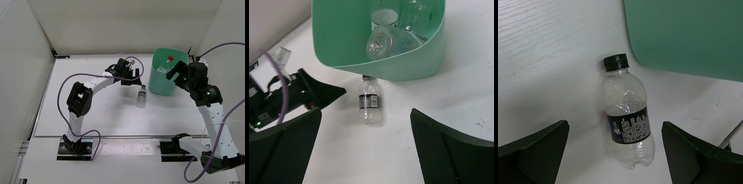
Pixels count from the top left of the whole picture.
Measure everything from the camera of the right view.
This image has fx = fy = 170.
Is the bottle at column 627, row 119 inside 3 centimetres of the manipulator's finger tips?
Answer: no
